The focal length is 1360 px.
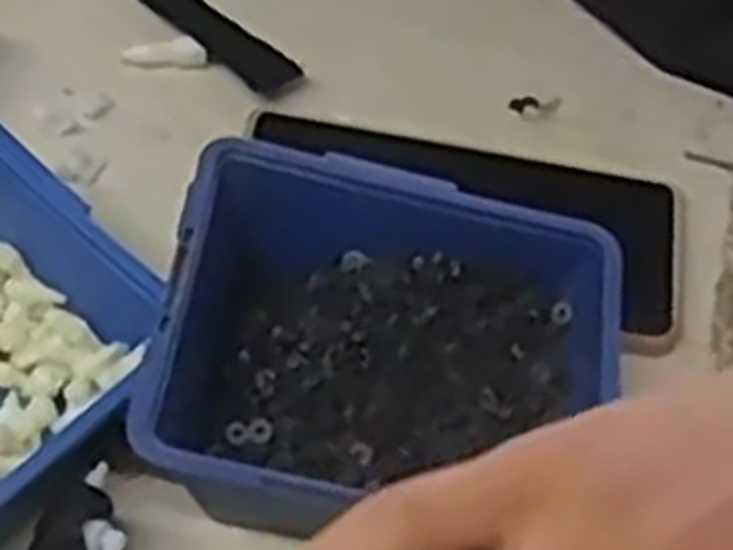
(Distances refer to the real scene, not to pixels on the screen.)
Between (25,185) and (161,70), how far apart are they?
11.4cm

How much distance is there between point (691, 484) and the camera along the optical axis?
0.241 m

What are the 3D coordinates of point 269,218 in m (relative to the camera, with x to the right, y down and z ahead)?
(-0.032, -0.019, 0.447)

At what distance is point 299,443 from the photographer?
1.348ft

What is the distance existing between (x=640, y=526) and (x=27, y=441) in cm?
24.0

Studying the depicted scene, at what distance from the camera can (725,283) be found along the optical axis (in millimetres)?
497

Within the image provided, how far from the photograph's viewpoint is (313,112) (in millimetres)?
533

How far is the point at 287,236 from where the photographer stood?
45.0 centimetres

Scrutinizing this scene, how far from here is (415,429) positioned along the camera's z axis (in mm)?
421

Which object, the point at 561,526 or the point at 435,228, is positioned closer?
the point at 561,526

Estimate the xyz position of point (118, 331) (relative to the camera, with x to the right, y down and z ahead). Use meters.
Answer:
(-0.079, 0.018, 0.433)

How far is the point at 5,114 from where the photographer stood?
1.687 ft

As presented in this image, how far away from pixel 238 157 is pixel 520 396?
11.7cm

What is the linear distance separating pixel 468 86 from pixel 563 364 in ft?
0.501

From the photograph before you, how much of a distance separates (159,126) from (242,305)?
108 mm

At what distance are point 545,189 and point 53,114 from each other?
0.188 m

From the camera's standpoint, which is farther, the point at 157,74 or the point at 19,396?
the point at 157,74

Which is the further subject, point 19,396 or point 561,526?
point 19,396

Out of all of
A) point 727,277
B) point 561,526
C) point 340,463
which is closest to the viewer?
point 561,526

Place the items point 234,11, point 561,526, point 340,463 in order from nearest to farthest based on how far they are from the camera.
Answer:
point 561,526 → point 340,463 → point 234,11

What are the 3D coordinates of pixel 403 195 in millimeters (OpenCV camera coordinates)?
(12, -26, 440)

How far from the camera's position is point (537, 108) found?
0.539 metres

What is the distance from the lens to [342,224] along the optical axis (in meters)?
0.445
